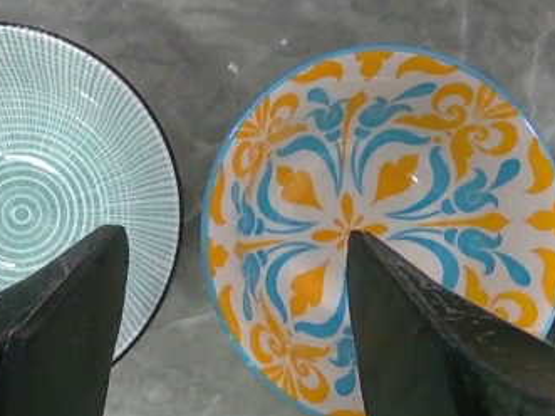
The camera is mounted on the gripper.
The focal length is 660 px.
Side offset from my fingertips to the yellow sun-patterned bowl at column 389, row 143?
Close to 53 mm right.

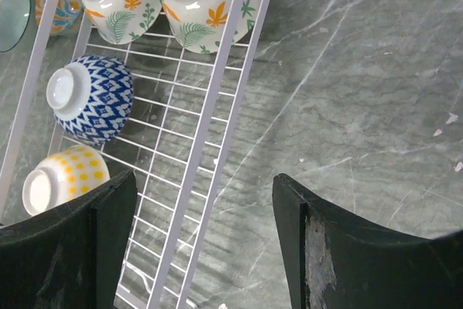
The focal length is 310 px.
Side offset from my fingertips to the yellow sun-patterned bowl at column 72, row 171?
Close to 160 mm left.

